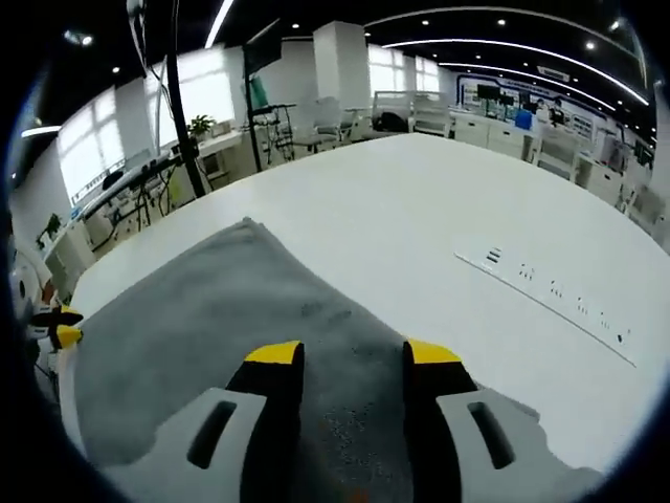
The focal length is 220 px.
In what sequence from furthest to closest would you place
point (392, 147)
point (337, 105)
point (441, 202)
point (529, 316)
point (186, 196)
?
1. point (337, 105)
2. point (186, 196)
3. point (392, 147)
4. point (441, 202)
5. point (529, 316)

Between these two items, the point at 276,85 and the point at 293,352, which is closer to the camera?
the point at 293,352

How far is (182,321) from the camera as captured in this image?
0.516ft

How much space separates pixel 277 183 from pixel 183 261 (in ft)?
0.776

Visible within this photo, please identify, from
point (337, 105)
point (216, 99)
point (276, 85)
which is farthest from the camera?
point (276, 85)

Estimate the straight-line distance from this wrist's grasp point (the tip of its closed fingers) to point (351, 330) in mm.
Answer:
25

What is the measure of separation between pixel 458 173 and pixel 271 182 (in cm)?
37.5

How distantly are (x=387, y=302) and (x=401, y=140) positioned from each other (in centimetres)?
63.0

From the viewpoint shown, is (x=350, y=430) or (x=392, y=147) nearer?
(x=350, y=430)

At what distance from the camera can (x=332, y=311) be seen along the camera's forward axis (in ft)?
0.541

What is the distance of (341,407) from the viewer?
105mm

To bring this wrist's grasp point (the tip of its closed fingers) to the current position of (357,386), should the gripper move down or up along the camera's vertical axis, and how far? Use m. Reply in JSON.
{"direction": "down", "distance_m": 0.031}

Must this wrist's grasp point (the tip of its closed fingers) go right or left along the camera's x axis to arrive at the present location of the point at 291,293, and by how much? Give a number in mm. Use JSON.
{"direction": "left", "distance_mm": 59}

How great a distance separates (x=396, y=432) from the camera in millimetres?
89

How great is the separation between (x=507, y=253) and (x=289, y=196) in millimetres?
320

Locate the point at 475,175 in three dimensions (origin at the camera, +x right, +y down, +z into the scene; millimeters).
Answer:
(267, -143, 389)

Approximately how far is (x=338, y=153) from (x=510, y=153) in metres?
2.106

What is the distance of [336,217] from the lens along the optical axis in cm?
28.0

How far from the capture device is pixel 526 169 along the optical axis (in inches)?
17.70

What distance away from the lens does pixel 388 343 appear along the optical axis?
0.456ft

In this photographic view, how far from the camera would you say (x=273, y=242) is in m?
0.247

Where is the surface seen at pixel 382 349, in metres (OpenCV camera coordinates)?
(0.024, 0.070, 0.136)

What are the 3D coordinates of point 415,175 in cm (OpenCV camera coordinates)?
(12.8, -12.9, 38.8)

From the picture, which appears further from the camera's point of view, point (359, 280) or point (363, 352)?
point (359, 280)

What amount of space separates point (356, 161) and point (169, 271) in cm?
41.9

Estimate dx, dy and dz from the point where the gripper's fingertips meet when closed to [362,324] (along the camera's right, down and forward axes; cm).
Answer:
(0.0, 0.2, 2.6)

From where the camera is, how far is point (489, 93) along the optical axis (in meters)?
3.467
